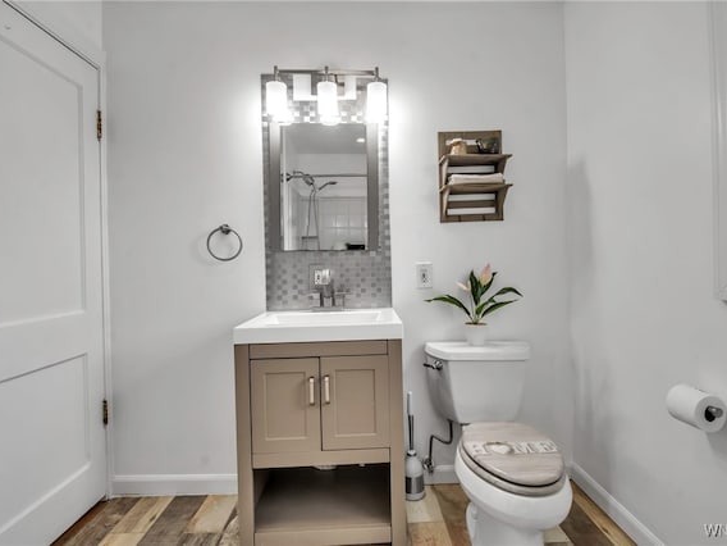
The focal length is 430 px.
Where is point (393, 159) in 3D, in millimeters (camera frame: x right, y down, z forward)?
(150, -559, 2123)

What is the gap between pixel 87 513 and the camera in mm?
1937

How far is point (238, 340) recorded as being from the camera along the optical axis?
158 cm

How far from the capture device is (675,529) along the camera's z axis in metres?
1.41

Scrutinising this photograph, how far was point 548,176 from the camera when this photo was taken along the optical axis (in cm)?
213

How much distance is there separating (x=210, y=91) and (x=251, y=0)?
0.48 meters

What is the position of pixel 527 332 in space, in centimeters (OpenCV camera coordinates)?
(82, 30, 213)

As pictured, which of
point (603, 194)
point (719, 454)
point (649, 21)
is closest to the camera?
point (719, 454)

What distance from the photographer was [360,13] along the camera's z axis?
2.12 metres

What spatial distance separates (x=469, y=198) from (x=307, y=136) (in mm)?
844

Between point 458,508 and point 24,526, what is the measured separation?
167cm

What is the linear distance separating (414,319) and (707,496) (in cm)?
124

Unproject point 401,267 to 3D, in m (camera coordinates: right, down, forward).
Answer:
(0.19, -0.03, 2.13)

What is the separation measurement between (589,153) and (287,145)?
4.61 ft

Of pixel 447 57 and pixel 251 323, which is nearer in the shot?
pixel 251 323

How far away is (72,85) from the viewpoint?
1869 mm

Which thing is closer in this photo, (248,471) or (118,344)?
(248,471)

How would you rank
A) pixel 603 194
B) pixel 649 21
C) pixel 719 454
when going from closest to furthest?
pixel 719 454
pixel 649 21
pixel 603 194

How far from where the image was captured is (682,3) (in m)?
1.34

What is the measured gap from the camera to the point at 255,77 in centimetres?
212

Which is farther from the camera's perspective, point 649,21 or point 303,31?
point 303,31

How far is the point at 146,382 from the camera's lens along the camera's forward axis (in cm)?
210

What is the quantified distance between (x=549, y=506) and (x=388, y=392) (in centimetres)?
61
